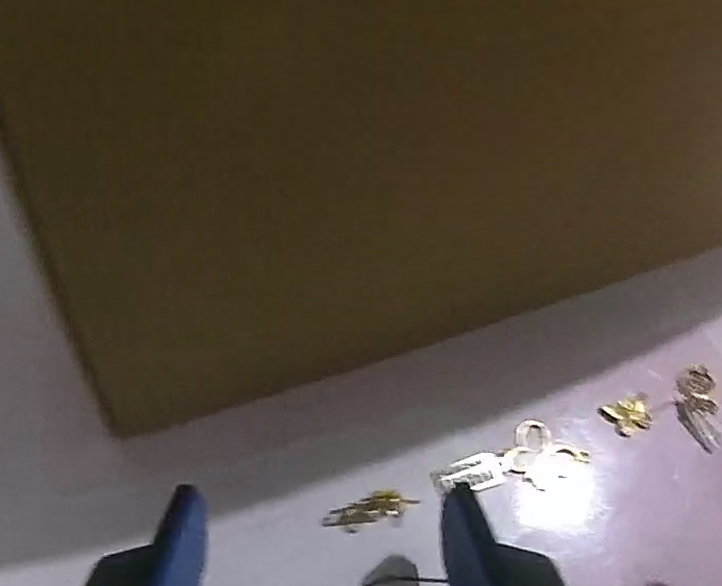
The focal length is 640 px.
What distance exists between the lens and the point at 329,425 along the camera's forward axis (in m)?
0.151

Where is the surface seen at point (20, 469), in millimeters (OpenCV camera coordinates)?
(-79, 40, 131)

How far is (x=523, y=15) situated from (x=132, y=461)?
0.121 metres

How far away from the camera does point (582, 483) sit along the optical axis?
0.149m

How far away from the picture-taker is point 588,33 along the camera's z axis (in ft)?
0.325

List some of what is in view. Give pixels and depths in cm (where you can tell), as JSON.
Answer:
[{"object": "cardboard box", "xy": [426, 120], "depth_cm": 10.2}, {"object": "gold chain charm", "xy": [371, 510]}]

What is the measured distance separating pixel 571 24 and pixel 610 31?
10mm

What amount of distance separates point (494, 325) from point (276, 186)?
0.311 feet

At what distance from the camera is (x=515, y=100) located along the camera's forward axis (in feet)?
0.349

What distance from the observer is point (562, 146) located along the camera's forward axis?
12.2 cm

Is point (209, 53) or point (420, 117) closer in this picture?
point (209, 53)

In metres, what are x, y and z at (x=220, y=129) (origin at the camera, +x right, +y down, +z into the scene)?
(-0.019, -0.023, 0.086)

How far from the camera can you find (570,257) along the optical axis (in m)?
0.164

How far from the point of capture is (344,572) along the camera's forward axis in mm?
128

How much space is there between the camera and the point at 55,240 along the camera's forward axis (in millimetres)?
88

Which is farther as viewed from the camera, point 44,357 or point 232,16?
point 44,357

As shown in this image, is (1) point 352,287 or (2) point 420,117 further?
(1) point 352,287

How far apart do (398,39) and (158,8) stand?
0.034 metres
